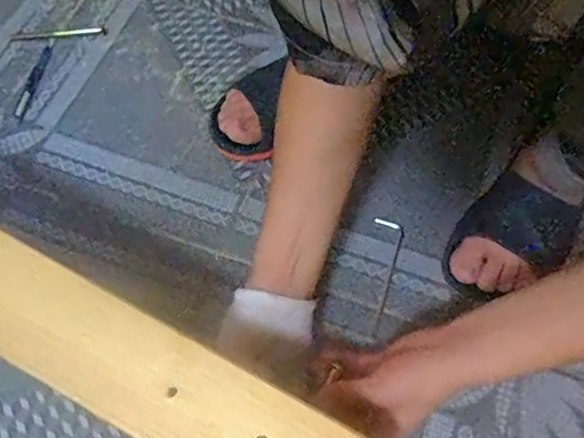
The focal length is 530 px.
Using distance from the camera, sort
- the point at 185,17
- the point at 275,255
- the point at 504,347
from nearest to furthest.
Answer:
the point at 504,347, the point at 275,255, the point at 185,17

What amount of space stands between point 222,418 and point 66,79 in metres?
0.461

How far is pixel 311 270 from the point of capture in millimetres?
441

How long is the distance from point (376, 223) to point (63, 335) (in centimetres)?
32.1

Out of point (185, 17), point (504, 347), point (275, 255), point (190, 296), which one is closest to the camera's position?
point (504, 347)

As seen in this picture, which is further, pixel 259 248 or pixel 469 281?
pixel 469 281

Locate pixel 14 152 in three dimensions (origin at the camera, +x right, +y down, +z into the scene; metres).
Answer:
(-0.299, -0.071, 0.569)

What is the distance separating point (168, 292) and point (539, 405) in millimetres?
354

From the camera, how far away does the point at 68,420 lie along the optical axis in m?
0.457

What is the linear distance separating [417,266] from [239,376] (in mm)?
256

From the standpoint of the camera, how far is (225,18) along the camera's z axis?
0.671 meters

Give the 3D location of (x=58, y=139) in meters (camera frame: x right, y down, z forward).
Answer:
(-0.257, -0.087, 0.581)

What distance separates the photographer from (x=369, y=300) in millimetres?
521

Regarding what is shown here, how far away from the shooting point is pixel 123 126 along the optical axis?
0.595 meters

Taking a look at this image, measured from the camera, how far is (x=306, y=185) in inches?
16.85

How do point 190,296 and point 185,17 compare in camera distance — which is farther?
point 185,17

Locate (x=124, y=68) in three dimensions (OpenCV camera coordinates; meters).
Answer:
(-0.200, -0.180, 0.634)

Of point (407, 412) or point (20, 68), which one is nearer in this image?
point (407, 412)

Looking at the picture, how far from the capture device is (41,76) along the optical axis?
61.6 cm

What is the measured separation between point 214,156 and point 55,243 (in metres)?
0.184

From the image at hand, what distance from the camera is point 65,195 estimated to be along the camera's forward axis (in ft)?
1.811

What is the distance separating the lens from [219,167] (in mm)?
574

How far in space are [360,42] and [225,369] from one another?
0.734ft
